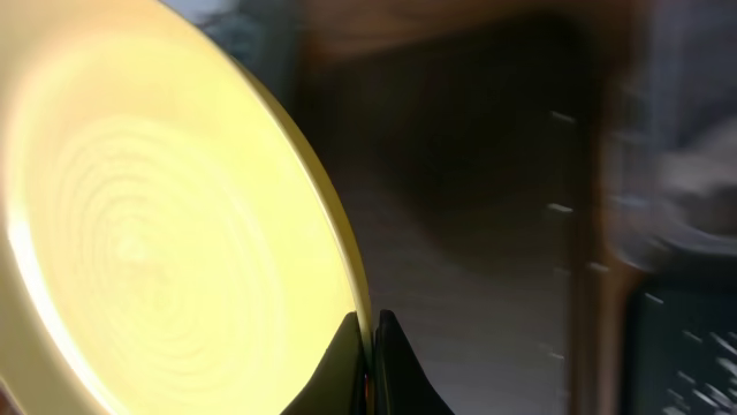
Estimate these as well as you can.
Report the depth value at the surface at (623, 77). Use a full sentence.
Answer: Measured from the camera, the surface at (623, 77) is 0.262 meters away.
Compute the depth of the surface at (358, 67) in camera coordinates. Use a full sentence.
Answer: Along the camera's viewing axis, the surface at (358, 67) is 0.401 meters out.
the depth at the surface at (627, 181)? Use a full sentence.
Answer: The surface at (627, 181) sits 0.247 meters from the camera.
